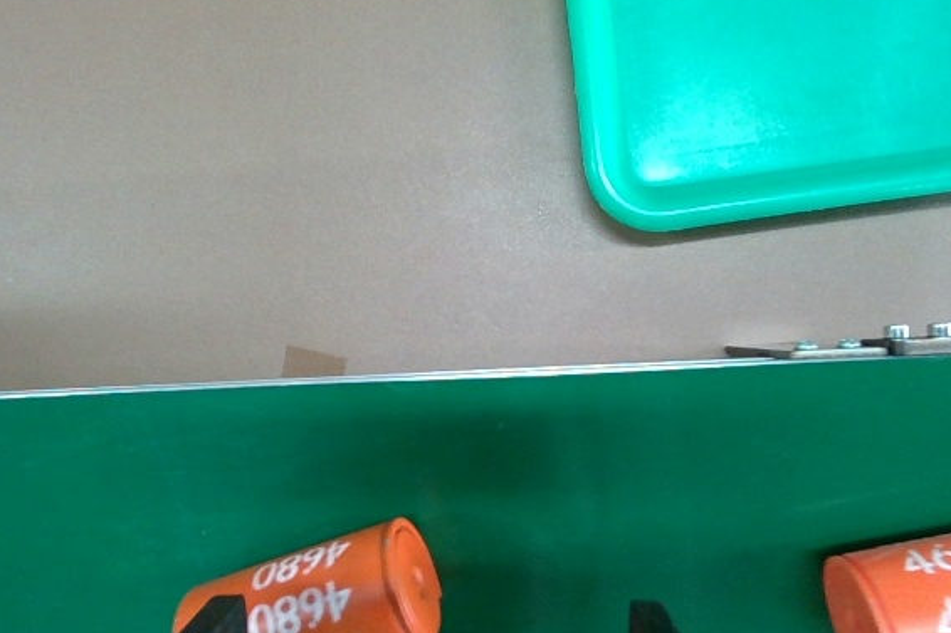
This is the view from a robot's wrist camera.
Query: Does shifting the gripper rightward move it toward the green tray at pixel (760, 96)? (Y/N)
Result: Y
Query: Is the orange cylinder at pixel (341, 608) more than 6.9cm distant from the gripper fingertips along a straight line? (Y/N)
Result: N
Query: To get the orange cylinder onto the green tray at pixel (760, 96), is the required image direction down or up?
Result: up
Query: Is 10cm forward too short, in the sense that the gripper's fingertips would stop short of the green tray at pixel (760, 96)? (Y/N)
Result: Y
